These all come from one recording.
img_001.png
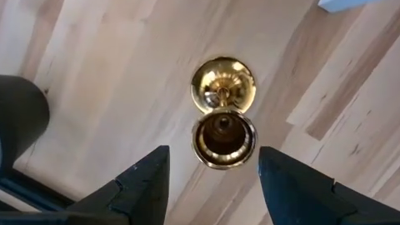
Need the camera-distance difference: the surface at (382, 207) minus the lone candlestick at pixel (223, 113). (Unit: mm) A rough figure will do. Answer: -71
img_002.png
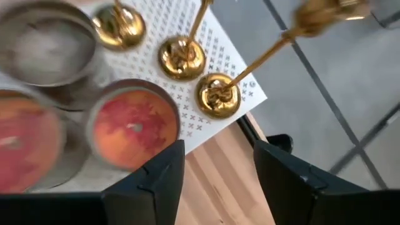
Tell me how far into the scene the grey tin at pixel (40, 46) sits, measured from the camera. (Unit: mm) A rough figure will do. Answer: 166
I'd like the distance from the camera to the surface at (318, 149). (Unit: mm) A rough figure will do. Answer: 1570
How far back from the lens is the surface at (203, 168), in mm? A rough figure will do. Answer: 412
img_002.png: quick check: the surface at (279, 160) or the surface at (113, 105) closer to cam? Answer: surface at (279, 160)
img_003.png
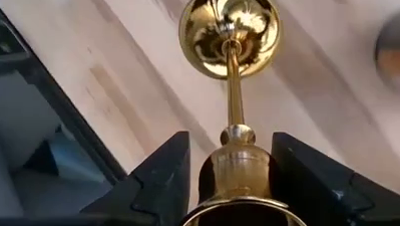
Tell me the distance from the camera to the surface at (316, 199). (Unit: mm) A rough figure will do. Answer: 74
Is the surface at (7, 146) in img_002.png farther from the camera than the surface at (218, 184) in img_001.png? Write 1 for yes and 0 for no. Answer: 0
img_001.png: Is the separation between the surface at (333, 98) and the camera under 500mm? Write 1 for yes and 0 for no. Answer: 1
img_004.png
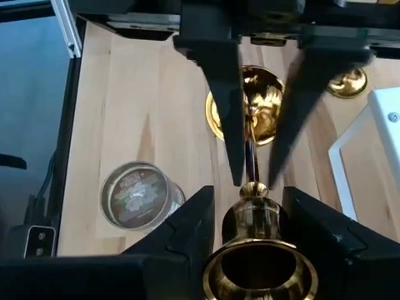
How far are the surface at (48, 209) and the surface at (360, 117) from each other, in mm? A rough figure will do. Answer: 418
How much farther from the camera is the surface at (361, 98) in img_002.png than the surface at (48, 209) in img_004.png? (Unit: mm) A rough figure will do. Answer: 1448
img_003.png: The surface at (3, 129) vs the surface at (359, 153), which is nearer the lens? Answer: surface at (359, 153)
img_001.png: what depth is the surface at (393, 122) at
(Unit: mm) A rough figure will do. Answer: 286
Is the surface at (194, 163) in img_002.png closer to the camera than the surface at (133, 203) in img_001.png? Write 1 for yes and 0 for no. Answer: 0
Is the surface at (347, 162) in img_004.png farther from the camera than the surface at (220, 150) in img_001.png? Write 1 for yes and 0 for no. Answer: 1
